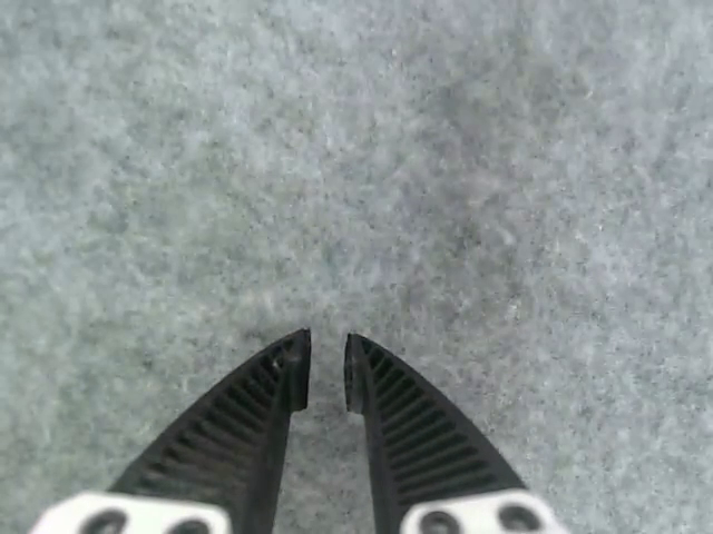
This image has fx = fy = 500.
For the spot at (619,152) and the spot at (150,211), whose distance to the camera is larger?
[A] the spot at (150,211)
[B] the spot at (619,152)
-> B
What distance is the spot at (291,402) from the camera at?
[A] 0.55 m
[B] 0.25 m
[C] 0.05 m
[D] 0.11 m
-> D
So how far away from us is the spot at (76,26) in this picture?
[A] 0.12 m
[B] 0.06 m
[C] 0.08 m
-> A
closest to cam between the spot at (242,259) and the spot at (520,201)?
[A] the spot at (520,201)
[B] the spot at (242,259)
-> B
